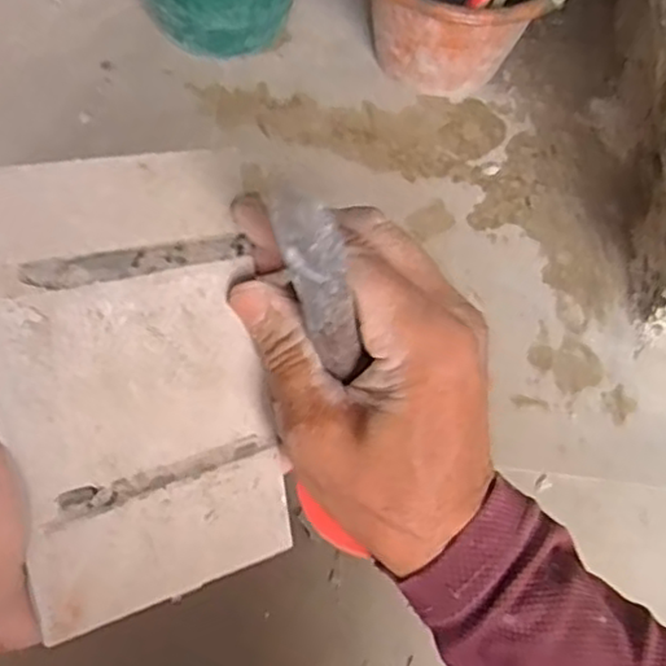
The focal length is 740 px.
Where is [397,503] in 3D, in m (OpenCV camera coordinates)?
(0.020, 0.055, 0.236)

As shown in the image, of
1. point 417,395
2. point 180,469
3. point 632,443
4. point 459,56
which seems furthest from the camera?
point 459,56

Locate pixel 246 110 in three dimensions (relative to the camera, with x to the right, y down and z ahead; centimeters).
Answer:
(-10.4, -26.4, 90.6)

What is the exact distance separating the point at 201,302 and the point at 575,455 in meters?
0.578

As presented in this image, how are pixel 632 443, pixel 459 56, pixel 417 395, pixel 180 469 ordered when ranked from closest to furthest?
pixel 417 395 → pixel 180 469 → pixel 632 443 → pixel 459 56

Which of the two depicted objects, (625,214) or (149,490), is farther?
(625,214)

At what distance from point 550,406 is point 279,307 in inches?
22.23

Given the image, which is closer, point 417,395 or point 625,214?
point 417,395

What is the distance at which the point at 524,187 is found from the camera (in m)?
0.883

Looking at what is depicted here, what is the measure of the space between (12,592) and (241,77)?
2.676ft

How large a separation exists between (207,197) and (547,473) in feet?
1.866

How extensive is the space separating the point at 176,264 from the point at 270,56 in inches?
30.86

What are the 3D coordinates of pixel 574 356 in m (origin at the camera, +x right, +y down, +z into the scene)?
(0.251, 0.026, 0.787)

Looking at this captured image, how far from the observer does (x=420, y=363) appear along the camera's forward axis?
0.227m

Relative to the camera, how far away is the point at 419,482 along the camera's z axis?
233mm

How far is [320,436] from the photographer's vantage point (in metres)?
0.238

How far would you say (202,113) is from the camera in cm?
89.6

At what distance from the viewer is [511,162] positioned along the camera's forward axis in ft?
2.948

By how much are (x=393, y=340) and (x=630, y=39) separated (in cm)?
91.4

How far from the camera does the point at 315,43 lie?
3.243 feet

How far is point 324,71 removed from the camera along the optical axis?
38.13 inches

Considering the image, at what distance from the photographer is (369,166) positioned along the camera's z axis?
887 millimetres
